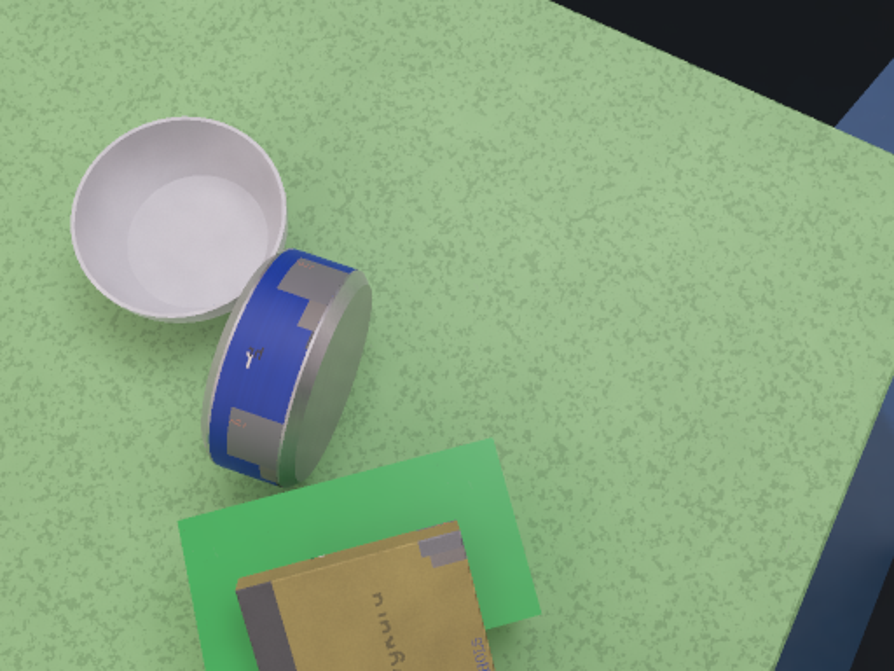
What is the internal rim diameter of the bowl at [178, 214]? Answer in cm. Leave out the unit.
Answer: 8
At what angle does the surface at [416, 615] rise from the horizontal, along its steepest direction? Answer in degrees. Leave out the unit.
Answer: 24
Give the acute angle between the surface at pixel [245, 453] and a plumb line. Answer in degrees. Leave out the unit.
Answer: 30
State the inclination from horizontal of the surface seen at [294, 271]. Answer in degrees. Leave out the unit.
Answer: 40
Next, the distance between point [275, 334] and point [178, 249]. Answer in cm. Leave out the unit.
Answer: 11
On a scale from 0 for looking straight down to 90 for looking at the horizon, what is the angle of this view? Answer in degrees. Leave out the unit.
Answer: 15
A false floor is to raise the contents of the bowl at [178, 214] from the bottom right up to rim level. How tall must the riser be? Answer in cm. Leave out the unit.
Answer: 3
